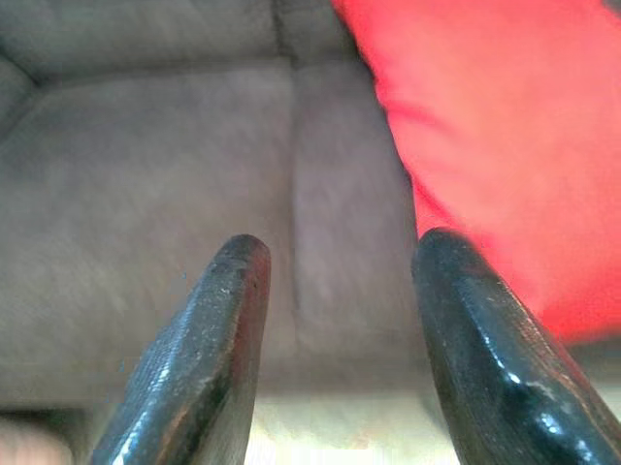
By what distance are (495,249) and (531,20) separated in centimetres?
32.0

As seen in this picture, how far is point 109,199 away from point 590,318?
0.516 meters

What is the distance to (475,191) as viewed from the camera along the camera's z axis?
0.366 m

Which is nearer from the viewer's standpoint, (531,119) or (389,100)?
(531,119)

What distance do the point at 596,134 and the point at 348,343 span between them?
0.316 metres

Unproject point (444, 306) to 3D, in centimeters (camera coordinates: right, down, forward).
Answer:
(2.5, 1.5, 7.7)

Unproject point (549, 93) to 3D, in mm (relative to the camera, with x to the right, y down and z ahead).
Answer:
(235, -137, 396)

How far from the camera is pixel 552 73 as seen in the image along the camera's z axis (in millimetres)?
413

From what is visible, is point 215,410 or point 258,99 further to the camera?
point 258,99

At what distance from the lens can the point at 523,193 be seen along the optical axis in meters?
0.344

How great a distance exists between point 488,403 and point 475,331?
0.011 m

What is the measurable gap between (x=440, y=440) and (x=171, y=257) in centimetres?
59.0

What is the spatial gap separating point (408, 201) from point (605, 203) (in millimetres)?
184

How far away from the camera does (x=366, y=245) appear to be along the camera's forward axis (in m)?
0.443

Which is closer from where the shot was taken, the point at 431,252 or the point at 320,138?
the point at 431,252

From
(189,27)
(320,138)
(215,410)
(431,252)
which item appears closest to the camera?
(215,410)

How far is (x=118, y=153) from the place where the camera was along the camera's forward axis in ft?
1.758

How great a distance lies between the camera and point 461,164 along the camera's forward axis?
0.383 metres

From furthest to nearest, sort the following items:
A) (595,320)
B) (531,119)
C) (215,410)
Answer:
1. (531,119)
2. (595,320)
3. (215,410)

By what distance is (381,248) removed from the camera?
438 mm

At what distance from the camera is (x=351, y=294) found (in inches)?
16.98

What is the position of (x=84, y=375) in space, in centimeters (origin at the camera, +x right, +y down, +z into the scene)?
(-27.2, 17.2, 46.0)

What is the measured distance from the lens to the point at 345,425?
739mm
